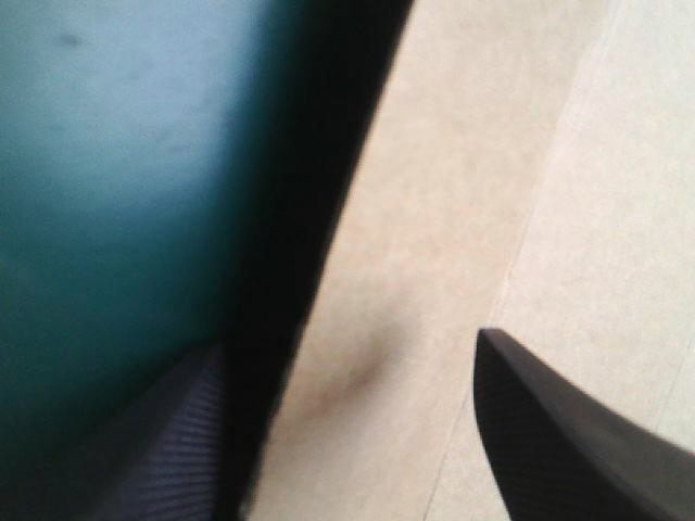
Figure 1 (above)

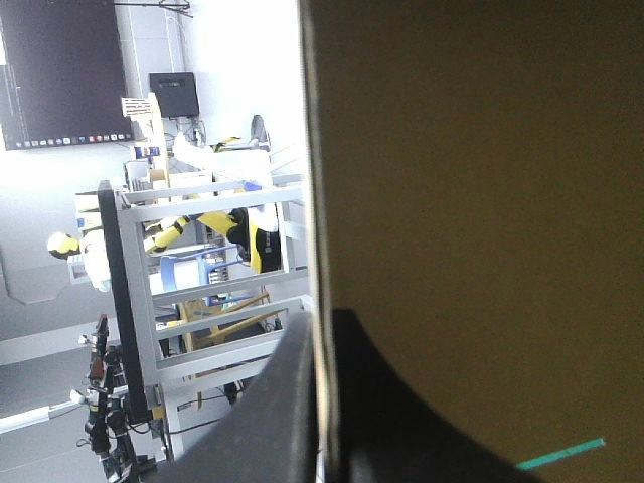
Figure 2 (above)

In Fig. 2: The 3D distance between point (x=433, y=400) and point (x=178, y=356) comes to 174 centimetres.
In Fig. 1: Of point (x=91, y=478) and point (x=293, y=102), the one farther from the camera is point (x=293, y=102).
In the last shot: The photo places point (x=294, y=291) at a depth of 323 centimetres.
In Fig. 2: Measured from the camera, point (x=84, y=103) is 501 centimetres away.
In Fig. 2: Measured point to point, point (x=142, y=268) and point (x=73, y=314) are 436 centimetres apart.
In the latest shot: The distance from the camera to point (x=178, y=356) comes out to 177 centimetres.
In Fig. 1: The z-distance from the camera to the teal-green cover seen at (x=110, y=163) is 10 centimetres.
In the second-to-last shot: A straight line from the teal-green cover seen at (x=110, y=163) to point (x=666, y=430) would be 34 centimetres long.
